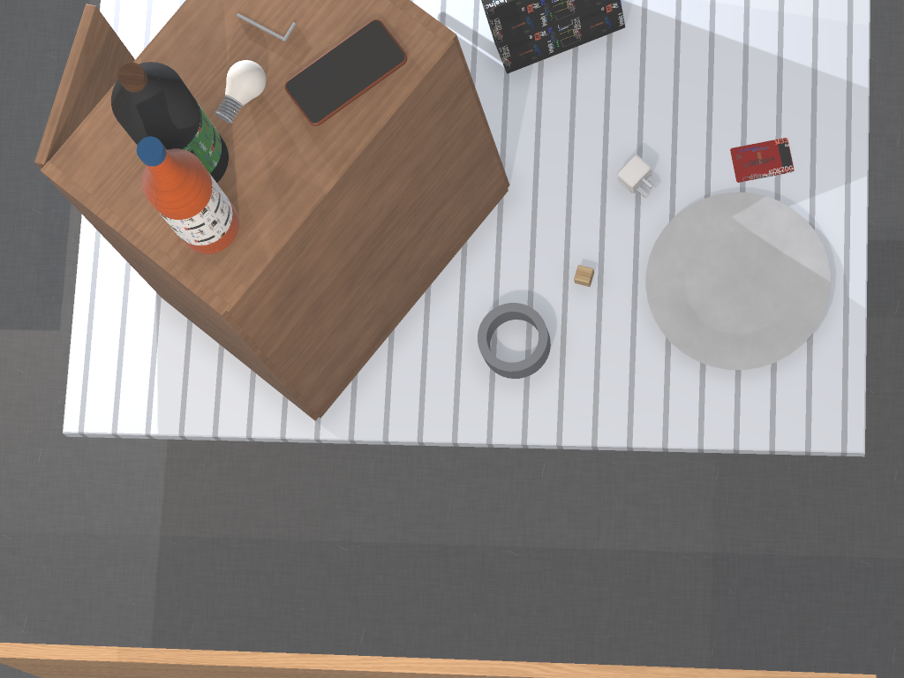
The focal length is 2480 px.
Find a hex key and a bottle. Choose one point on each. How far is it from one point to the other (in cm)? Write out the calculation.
Hex key: pixel (267, 30), depth ≈ 311.3 cm
Bottle: pixel (187, 197), depth ≈ 286.6 cm
Difference in the image plane ≈ 23.5 cm
Depth difference = 311.3 - 286.6 = 24.7 cm
Straight-line distance = √(difference in the image plane² + depth difference²) = √(23.5² + 24.7²) = 34.1 cm
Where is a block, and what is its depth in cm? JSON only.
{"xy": [583, 275], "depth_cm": 362.4}
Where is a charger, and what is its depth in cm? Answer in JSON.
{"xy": [636, 176], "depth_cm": 363.3}
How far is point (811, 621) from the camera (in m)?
4.396
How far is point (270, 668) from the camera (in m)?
3.343
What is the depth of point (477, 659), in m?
4.455
